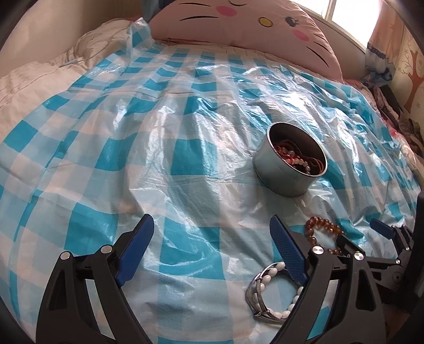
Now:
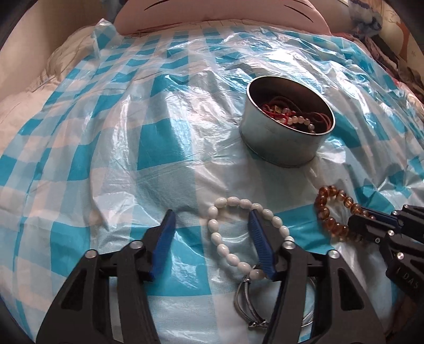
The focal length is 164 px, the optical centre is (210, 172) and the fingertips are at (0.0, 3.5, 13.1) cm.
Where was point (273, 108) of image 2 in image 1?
[281, 149]
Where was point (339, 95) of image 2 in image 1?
[335, 144]
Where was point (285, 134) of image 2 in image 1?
[288, 172]
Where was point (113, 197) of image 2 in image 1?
[149, 193]
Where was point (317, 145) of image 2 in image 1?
[310, 184]
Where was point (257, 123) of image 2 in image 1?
[269, 159]
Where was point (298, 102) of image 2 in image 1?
[302, 147]
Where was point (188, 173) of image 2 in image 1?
[214, 186]
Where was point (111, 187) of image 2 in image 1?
[147, 184]
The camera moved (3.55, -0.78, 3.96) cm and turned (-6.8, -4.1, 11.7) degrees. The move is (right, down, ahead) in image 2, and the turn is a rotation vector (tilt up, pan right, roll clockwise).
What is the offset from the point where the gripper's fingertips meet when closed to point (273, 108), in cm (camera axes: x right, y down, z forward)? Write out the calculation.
In image 1: (281, 149)
Lens distortion: significant, but it mostly cancels in the depth
Without the rotation = (281, 149) rotated by (6.8, 4.1, -11.7) degrees = (289, 111)
Disparity in x = 289 - 273 = 16 px
Pixels from centre = 289 - 210 = 79 px
Depth = (focal length * move right - pixels from centre * move ahead) / disparity = (164 * 3.55 - 79 * 3.96) / 16 = (582.2 - 312.84) / 16 = 269.36 / 16 = 16.8 cm
Right of the camera ≈ 7.2 cm
Down from the camera ≈ -7.4 cm
From the fingertips = (right, down, depth) - fingertips = (7.2, -7.4, 16.8) - (0.0, 3.5, 13.1) = (7.2, -10.9, 3.7) cm
If I closed now, would that point be between the fingertips? no
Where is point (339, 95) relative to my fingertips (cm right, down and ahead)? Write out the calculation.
In image 1: (335, 144)
Lens distortion: too large to triangulate
Estimated depth ≈ 17.6 cm
Right of the camera ≈ 20.3 cm
Down from the camera ≈ -12.2 cm
From the fingertips = (right, down, depth) - fingertips = (20.3, -12.2, 17.6) - (0.0, 3.5, 13.1) = (20.3, -15.7, 4.5) cm
If I closed now, would that point be between the fingertips? no
